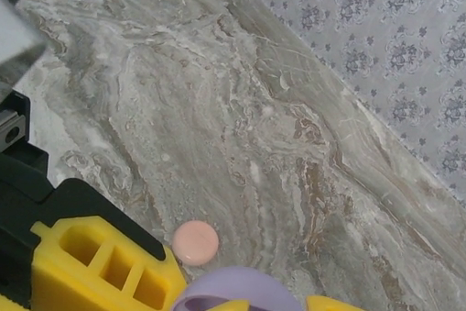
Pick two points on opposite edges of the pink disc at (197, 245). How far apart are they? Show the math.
Actual span: about 4.7 cm
Endpoints: (179, 227), (210, 258)
Apparent span = sqrt((210 - 179)^2 + (258 - 227)^2) = 44 px
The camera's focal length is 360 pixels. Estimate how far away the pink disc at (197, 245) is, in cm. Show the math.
Distance from the camera = focal length * actual span / apparent span = 360 * 4.7 / 44 = 38.5 cm
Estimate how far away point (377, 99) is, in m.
0.615
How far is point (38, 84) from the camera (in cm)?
43.2
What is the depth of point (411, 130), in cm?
59.9
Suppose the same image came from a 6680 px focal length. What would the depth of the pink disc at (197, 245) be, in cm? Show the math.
Distance from the camera = focal length * actual span / apparent span = 6680 * 4.7 / 44 = 713.5 cm
